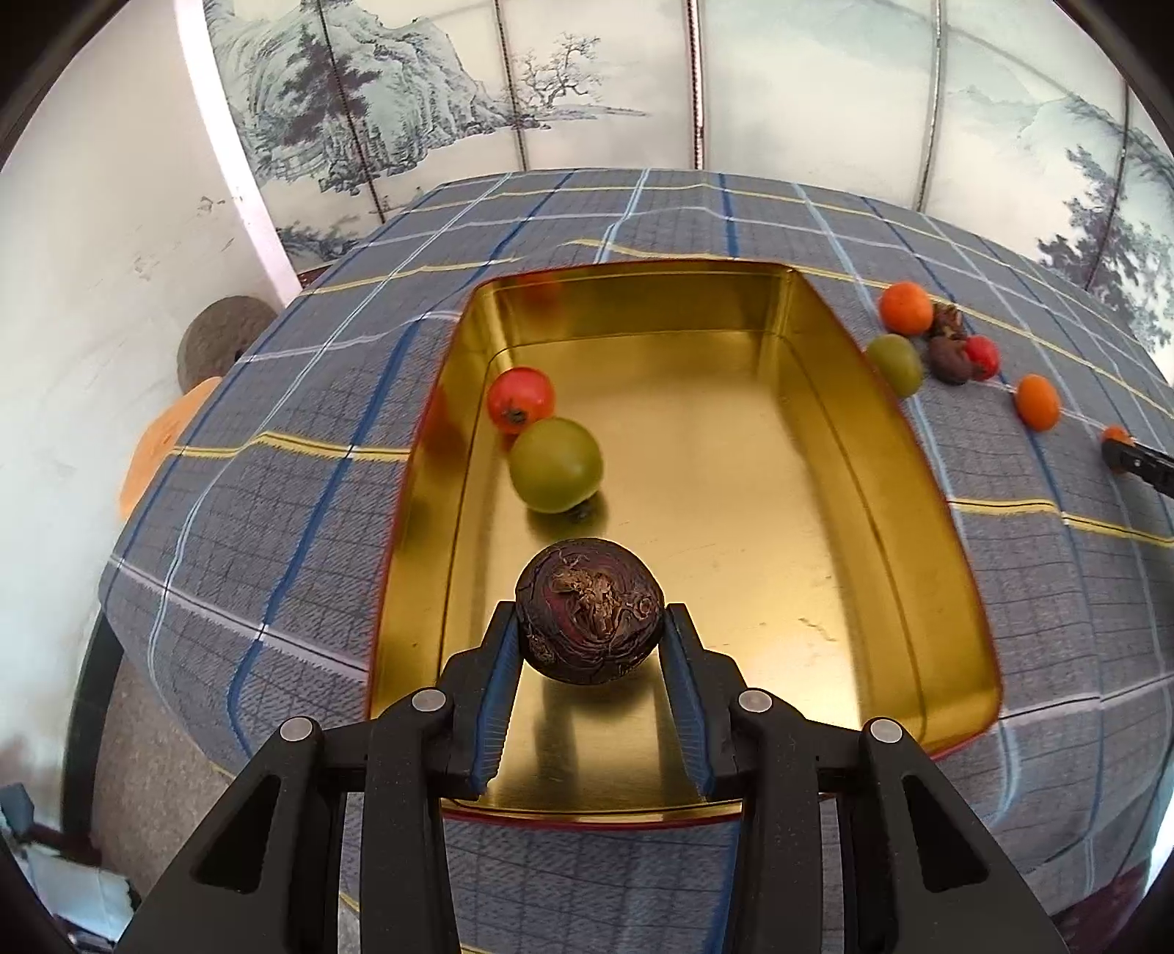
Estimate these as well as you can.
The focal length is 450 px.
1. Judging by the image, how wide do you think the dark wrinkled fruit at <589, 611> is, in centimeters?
3.7 centimeters.
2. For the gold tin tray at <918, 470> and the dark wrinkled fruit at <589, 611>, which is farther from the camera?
The gold tin tray.
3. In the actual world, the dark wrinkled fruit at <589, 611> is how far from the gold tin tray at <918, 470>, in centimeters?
12.1 centimeters.
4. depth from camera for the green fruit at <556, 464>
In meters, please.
0.163 meters.
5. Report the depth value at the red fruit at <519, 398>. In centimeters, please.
18.8 centimeters.
